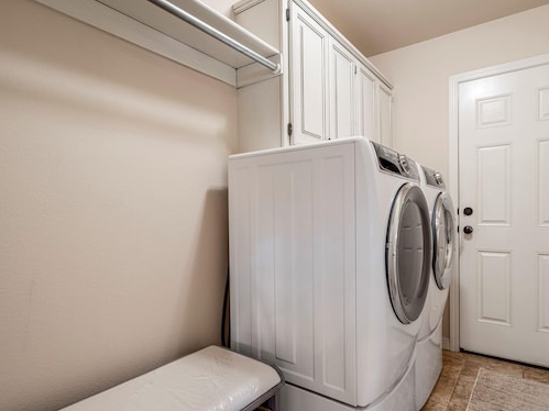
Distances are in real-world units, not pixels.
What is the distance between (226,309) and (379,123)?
182 cm

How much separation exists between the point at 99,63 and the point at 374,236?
1.19 m

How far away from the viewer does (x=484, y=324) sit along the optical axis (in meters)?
2.31

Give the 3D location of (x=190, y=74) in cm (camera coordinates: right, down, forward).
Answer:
(-39, -62, 152)

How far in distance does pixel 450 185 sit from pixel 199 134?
6.75 feet

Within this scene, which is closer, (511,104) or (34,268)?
(34,268)

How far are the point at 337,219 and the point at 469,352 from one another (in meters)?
2.16

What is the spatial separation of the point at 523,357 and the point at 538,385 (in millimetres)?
336

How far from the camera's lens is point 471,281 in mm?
2381

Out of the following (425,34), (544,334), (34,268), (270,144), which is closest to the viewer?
(34,268)

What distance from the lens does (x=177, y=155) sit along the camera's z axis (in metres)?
1.44

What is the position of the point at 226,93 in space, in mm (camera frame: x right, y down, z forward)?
(-249, -587, 1681)

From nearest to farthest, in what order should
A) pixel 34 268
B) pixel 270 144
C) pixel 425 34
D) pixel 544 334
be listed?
pixel 34 268, pixel 270 144, pixel 544 334, pixel 425 34

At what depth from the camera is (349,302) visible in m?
1.08

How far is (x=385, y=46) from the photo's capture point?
9.11ft

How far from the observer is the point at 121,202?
126 centimetres

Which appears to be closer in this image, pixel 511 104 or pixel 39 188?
pixel 39 188

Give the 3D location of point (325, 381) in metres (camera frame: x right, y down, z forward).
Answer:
(0.19, 0.67, 1.14)

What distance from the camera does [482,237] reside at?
2.35 metres

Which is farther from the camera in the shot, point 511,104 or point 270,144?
point 511,104

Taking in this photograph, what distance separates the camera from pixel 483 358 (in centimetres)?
227

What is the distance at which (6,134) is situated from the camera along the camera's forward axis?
39.7 inches

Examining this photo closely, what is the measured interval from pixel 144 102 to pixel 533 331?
290 cm
